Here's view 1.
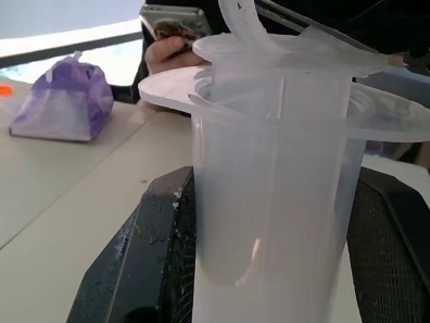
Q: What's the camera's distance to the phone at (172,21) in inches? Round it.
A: I'd say 20 inches.
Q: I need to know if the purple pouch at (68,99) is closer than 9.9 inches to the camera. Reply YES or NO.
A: NO
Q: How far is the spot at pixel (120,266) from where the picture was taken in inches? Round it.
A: 3 inches or so.
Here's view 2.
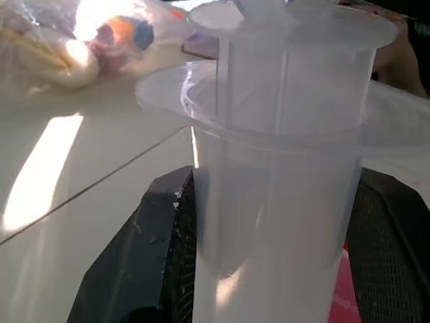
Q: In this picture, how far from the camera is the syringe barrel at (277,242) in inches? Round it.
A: The camera is 4 inches from the syringe barrel at (277,242).
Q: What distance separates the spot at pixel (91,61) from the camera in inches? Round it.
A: About 18 inches from the camera.
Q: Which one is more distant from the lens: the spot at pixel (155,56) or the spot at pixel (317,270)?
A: It would be the spot at pixel (155,56).
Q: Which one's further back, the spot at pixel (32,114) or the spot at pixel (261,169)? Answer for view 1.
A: I think the spot at pixel (32,114).
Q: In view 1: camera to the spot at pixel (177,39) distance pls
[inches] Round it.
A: It's 21 inches away.
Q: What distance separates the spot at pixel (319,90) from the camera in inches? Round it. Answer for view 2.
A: Around 3 inches.
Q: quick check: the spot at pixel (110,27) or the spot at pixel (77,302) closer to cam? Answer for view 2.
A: the spot at pixel (77,302)
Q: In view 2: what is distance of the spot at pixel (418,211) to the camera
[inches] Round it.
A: 3 inches, roughly.
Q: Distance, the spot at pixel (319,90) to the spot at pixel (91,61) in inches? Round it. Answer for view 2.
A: That's roughly 16 inches.
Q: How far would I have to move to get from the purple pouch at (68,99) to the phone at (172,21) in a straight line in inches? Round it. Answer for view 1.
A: roughly 6 inches
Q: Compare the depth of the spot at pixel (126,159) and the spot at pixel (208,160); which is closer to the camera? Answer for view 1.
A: The spot at pixel (208,160), by the look of it.
